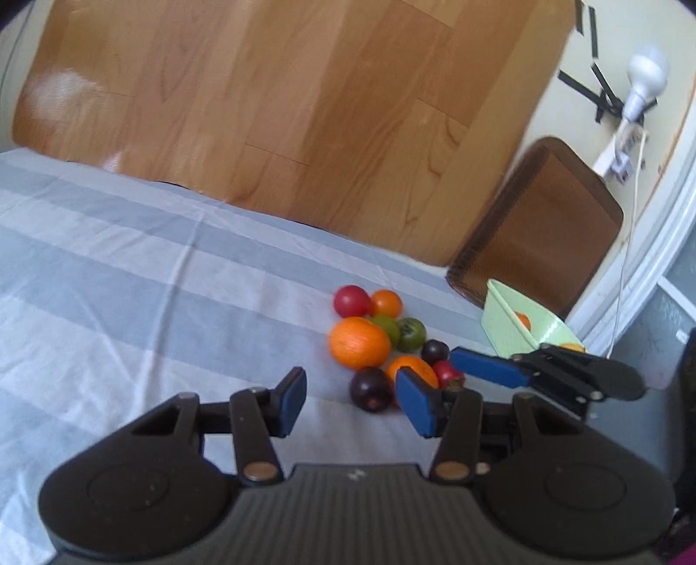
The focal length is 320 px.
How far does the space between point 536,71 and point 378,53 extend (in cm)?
24.5

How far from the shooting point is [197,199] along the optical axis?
34.3cm

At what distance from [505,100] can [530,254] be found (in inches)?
10.82

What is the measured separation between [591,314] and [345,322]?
717 mm

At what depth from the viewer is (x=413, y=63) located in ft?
1.080

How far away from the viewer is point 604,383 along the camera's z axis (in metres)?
0.152

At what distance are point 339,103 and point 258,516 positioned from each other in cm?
41.4

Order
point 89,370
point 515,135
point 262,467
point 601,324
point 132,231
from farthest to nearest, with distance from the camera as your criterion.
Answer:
1. point 601,324
2. point 515,135
3. point 132,231
4. point 89,370
5. point 262,467

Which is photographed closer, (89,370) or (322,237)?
(89,370)

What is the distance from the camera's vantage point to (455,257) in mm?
512

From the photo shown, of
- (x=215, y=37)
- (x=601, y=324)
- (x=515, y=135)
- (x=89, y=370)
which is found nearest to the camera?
(x=89, y=370)

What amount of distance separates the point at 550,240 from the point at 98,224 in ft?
2.125

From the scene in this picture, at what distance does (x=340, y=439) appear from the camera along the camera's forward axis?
0.167 meters

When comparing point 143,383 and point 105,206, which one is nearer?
point 143,383

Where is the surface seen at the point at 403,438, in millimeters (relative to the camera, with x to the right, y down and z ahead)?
(30, 87, 186)

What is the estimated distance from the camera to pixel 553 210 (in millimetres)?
464

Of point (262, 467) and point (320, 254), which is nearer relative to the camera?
point (262, 467)

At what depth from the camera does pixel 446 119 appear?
37.9 cm

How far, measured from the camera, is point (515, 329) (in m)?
0.317

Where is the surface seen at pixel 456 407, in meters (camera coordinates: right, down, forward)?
(0.030, 0.032, 0.088)

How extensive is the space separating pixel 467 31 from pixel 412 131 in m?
0.175

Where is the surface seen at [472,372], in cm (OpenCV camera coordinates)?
(7.7, 4.9, 20.1)

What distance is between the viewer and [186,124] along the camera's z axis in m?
0.324
